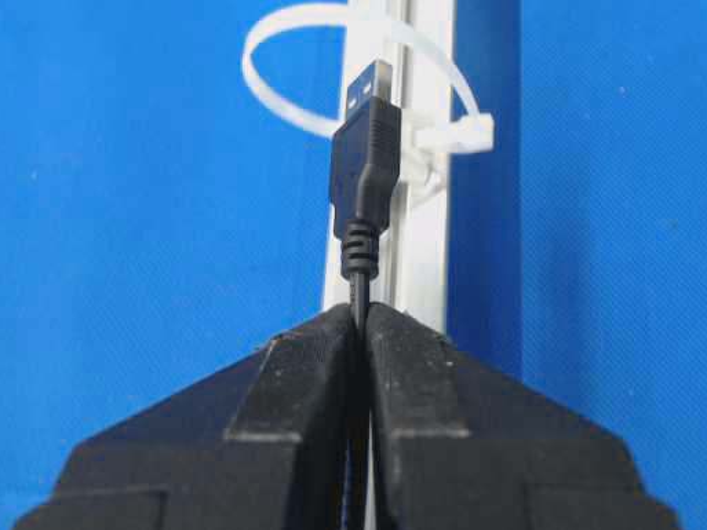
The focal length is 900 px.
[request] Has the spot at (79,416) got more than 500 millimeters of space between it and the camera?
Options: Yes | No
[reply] No
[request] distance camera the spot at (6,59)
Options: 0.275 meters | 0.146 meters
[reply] 0.275 meters
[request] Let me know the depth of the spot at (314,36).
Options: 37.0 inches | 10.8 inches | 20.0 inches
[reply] 10.8 inches
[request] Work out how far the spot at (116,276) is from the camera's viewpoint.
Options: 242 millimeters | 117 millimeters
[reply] 242 millimeters
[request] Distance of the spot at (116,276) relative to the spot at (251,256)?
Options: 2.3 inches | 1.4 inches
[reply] 1.4 inches
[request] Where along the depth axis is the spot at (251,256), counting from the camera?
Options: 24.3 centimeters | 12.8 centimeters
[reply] 24.3 centimeters
